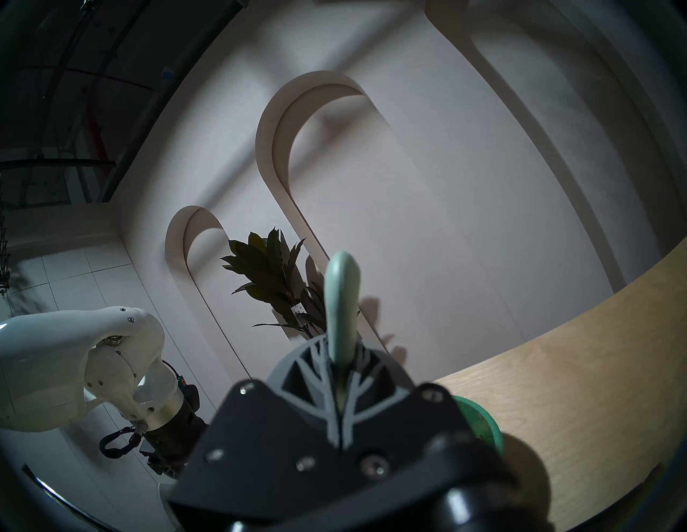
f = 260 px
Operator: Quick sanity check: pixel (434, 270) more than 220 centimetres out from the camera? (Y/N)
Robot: N
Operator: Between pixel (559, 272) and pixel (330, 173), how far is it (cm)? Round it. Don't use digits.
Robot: one hundred thirty-nine centimetres
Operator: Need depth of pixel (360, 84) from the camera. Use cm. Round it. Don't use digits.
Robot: one hundred thirty-two centimetres
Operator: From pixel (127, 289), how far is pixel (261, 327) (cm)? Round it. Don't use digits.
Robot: one hundred thirty-four centimetres
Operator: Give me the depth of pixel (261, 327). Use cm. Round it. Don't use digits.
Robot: two hundred ten centimetres
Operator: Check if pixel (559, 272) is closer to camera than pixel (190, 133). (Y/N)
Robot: Y
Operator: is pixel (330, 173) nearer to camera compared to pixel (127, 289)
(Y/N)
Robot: Y
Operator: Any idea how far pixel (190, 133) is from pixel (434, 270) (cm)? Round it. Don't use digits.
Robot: two hundred centimetres
